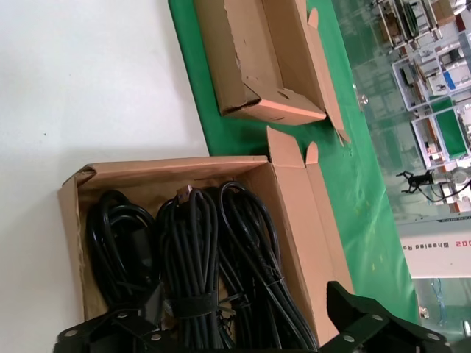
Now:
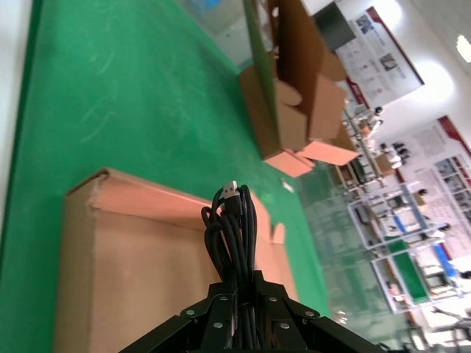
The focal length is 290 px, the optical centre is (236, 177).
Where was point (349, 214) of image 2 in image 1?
[393, 75]
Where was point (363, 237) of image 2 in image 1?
[406, 98]
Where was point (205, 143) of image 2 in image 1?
out of view
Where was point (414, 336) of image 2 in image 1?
[445, 188]
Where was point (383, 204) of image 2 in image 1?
[433, 61]
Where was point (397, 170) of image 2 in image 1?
[457, 16]
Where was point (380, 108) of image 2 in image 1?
out of view
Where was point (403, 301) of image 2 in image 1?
[439, 158]
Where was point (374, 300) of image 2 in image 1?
[410, 159]
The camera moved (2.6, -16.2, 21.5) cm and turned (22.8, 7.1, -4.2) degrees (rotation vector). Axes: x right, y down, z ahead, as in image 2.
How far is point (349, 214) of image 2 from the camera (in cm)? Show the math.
In image 1: (393, 75)
Lens distortion: small
Corrected for the turn = (393, 75) rotated by (-22.8, -7.1, 4.2) degrees = (345, 206)
Shift in y = 206 - 214 = -8 px, too small to triangulate
Depth by eye: about 544.8 cm
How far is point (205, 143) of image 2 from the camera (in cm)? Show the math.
In image 1: out of view, so can't triangulate
Depth by eye: about 43.1 cm
